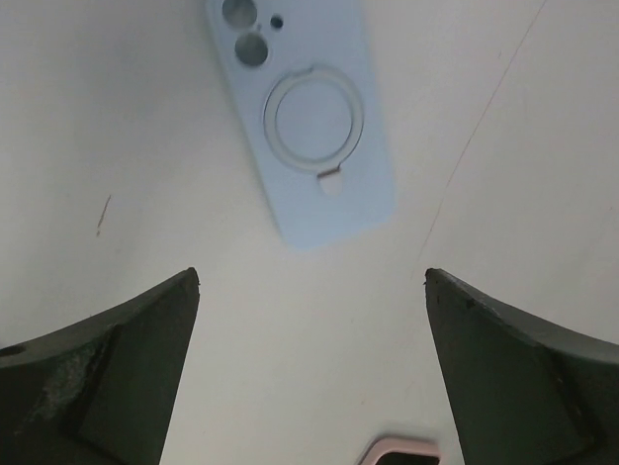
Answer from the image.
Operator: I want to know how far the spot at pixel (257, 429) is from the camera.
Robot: 30.0cm
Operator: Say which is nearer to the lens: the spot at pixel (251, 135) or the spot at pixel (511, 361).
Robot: the spot at pixel (511, 361)
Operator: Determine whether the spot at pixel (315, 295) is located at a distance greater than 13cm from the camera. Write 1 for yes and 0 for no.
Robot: 1
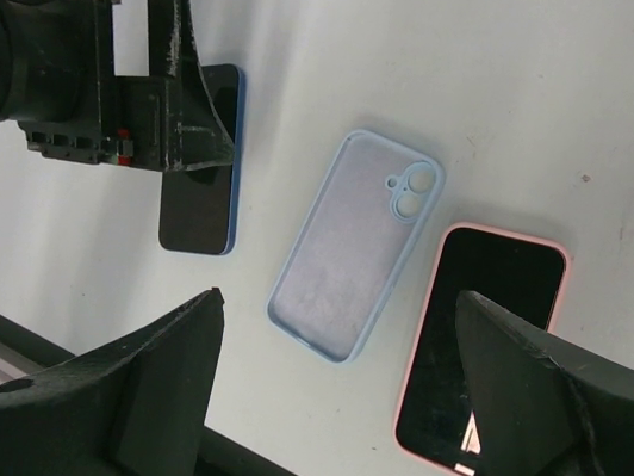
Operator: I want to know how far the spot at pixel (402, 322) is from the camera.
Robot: 30.5cm
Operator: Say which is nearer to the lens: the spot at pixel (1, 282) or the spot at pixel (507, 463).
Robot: the spot at pixel (507, 463)
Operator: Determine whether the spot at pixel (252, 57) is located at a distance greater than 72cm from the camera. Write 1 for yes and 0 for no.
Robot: 0
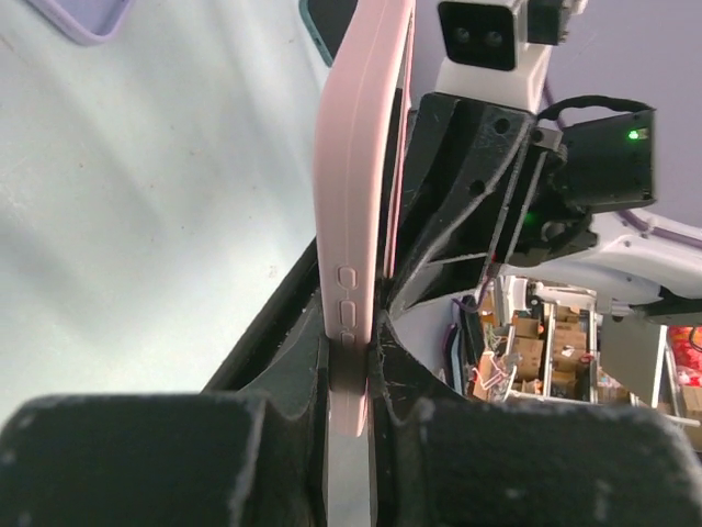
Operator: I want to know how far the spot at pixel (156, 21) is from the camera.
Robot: 25.5cm
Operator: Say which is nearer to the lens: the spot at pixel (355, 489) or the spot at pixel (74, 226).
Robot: the spot at pixel (74, 226)
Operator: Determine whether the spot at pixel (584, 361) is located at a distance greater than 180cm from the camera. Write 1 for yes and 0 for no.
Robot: 1
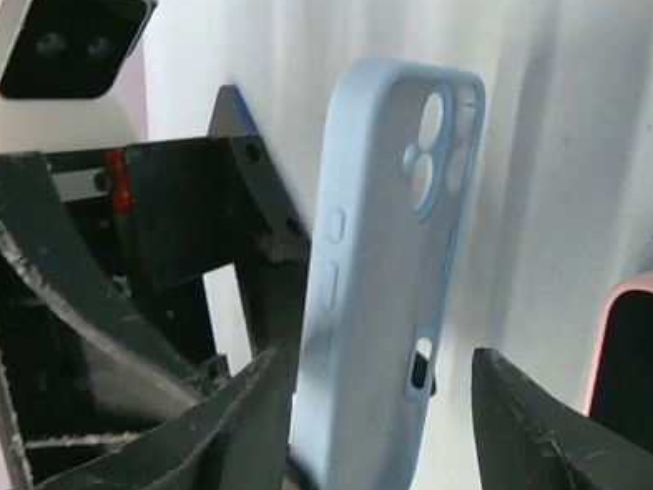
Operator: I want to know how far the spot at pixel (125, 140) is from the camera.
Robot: 23.7cm
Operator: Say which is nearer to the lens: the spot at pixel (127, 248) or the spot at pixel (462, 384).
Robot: the spot at pixel (127, 248)
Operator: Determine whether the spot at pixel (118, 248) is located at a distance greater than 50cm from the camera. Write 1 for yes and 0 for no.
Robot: 0
